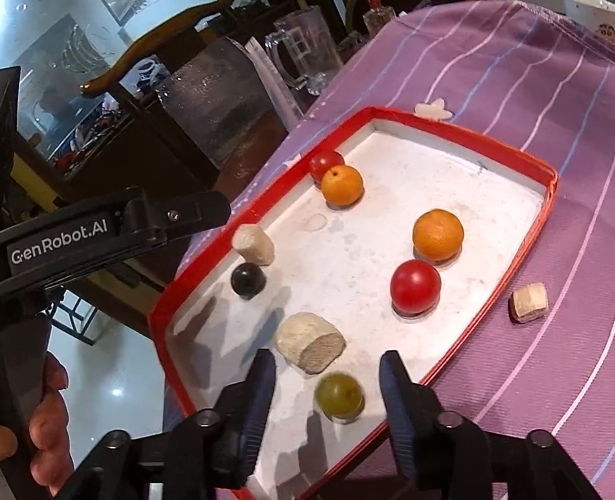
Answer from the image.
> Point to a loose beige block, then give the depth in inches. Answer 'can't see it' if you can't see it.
(529, 301), 5.6 inches
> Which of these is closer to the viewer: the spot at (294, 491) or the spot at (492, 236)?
the spot at (294, 491)
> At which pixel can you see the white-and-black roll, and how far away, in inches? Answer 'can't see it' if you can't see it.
can't see it
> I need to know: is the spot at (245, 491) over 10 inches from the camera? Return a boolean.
false
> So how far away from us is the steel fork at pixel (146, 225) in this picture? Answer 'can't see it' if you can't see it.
can't see it
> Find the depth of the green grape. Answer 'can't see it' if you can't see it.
6.0 inches
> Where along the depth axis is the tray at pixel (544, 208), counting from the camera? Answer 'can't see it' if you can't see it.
6.1 inches
